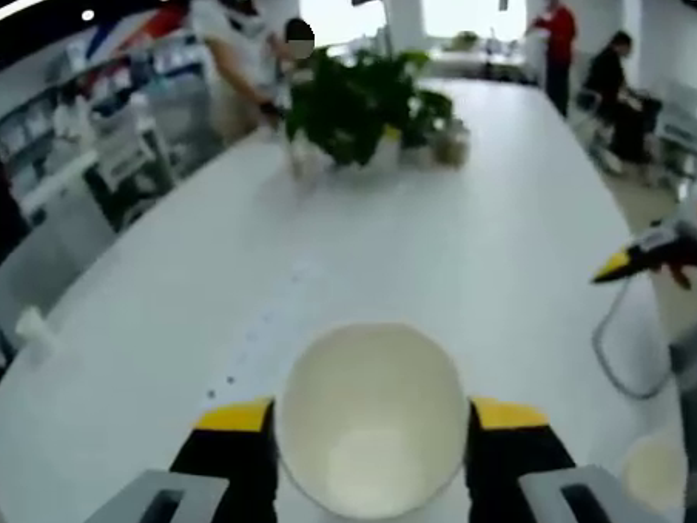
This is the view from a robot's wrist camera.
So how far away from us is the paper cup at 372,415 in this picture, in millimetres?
110 mm

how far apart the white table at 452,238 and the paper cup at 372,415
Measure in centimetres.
48.6 cm

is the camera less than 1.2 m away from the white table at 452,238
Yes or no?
yes

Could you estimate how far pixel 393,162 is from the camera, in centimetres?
76.8 cm

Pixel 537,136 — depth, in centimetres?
88.8 cm

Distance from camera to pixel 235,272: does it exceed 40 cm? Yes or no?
yes

